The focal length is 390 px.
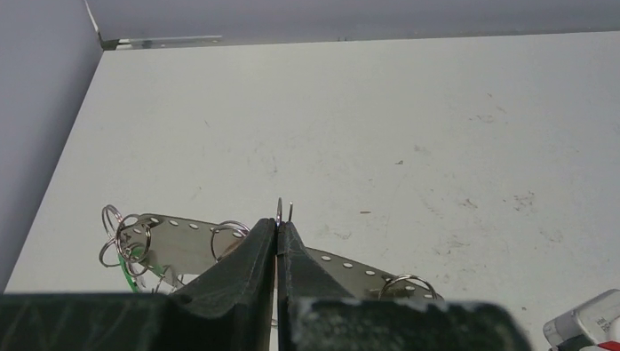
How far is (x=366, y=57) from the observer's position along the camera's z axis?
2.147ft

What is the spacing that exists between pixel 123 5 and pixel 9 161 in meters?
0.35

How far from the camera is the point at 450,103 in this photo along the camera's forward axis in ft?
1.91

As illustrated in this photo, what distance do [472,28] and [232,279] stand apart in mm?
785

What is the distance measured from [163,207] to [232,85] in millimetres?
238

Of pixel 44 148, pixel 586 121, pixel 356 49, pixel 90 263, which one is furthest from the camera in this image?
pixel 356 49

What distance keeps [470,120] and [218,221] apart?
0.38 metres

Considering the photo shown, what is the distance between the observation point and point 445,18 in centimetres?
72.0

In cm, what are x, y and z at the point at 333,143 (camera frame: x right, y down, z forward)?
(3.1, -4.3, 52.7)

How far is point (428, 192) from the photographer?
18.77 inches

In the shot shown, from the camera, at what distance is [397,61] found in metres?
0.65

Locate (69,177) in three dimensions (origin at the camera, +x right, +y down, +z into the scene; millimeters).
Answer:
(-311, 2, 479)

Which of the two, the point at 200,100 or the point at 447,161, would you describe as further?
the point at 200,100

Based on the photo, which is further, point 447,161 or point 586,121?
point 586,121

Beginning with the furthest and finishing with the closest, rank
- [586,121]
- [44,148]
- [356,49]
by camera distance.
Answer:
1. [356,49]
2. [586,121]
3. [44,148]

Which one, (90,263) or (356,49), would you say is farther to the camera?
(356,49)

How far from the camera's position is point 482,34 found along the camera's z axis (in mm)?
730

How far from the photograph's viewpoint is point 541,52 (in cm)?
67.1

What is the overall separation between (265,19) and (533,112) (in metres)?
0.46

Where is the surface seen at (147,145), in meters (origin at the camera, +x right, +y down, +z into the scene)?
(-0.223, -0.041, 0.516)

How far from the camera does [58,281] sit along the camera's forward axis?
390 mm

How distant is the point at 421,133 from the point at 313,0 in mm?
314

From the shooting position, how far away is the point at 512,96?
1.958 feet
